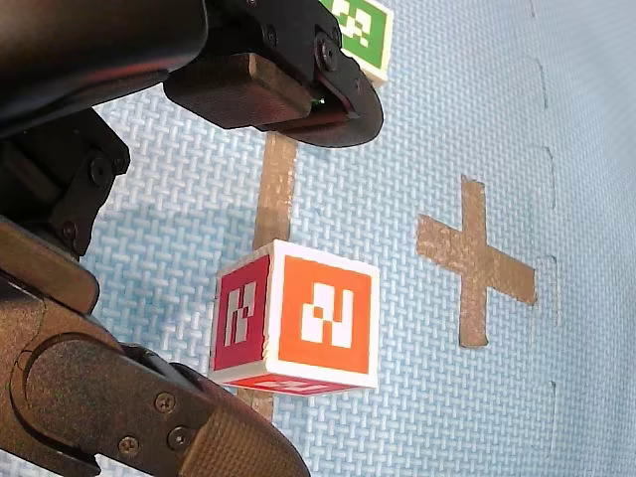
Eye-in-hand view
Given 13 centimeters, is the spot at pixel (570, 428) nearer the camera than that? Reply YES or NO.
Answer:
NO
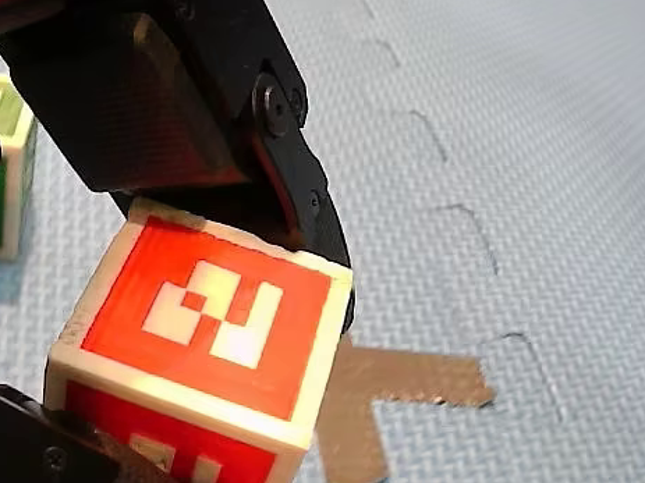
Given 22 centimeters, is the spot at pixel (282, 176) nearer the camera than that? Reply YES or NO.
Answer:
YES
